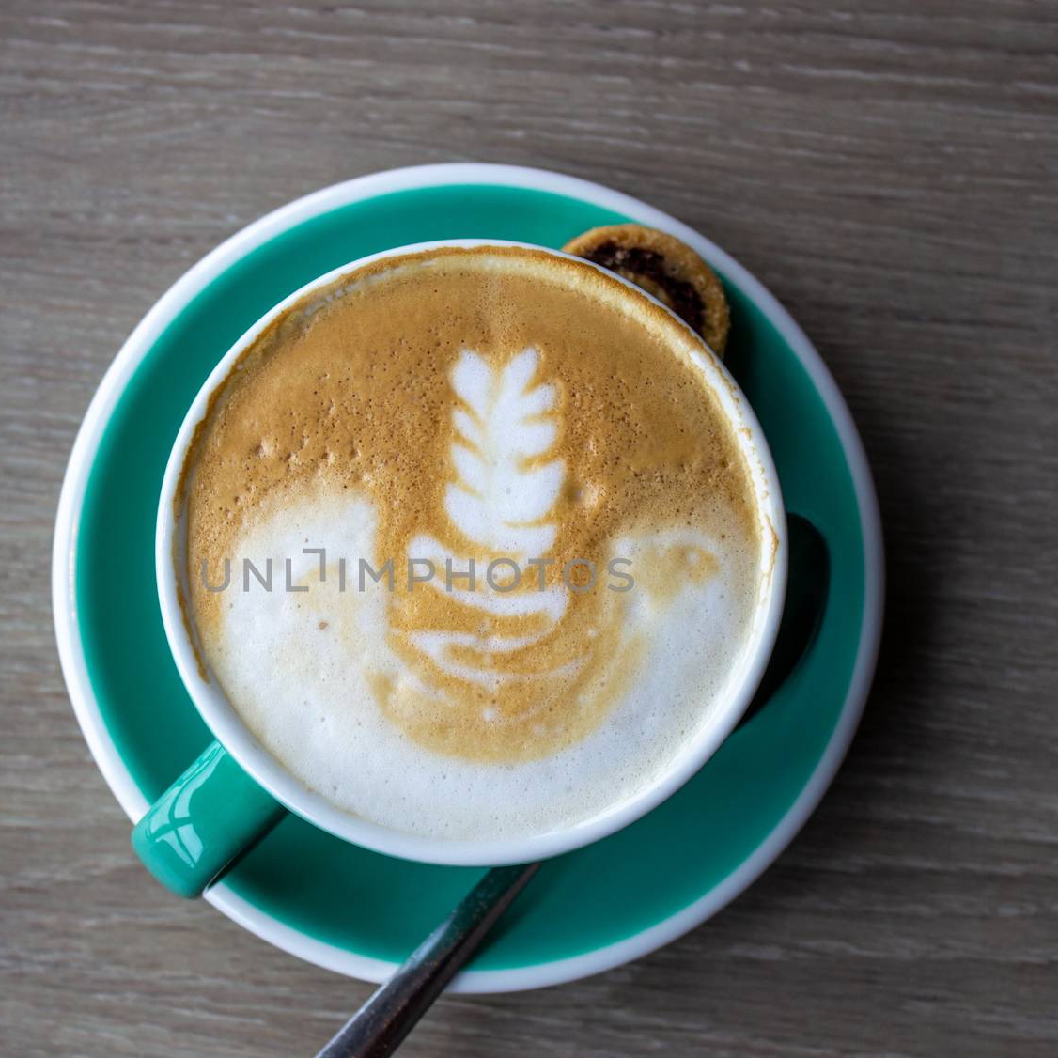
[request] So how far is the teal saucer at (343, 874) from the biscuit at (661, 274)?
[reply] 0.132 metres
[request] What gripper opening do I need for the teal ceramic mug at (269, 790)?
[reply] 0.120 metres
[request] Am I right that the teal saucer at (343, 874) is wider than 0.27 metres? Yes or no?
[reply] No
[request] Please work out how wide the coffee cup at (273, 776) is.
[reply] 0.103 metres
[request] Identify the one closer to the camera: the teal saucer at (343, 874) or the coffee cup at (273, 776).
[reply] The coffee cup
